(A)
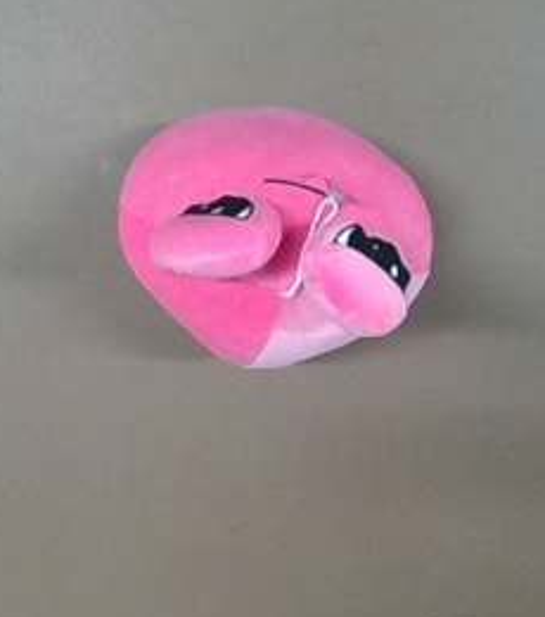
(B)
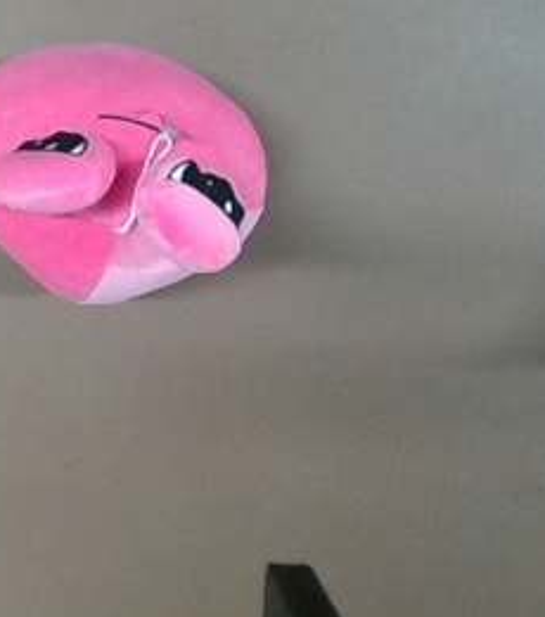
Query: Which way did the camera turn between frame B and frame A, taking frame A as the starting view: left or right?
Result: Right
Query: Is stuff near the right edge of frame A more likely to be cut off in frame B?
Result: No
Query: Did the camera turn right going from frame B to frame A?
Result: No
